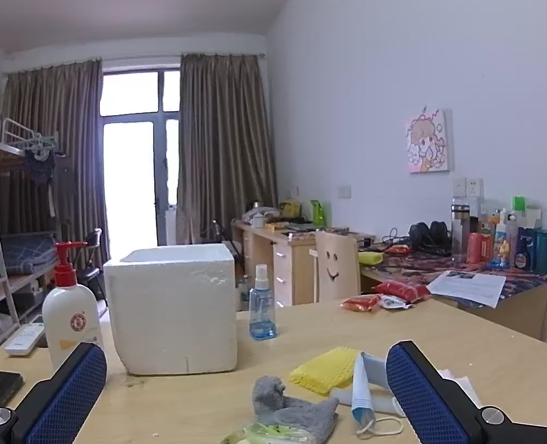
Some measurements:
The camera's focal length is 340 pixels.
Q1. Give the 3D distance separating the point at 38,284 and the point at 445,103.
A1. 3.41 m

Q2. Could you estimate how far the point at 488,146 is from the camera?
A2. 1.14 m

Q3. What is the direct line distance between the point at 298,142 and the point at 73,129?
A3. 2.47 m

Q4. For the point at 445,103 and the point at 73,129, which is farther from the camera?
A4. the point at 73,129

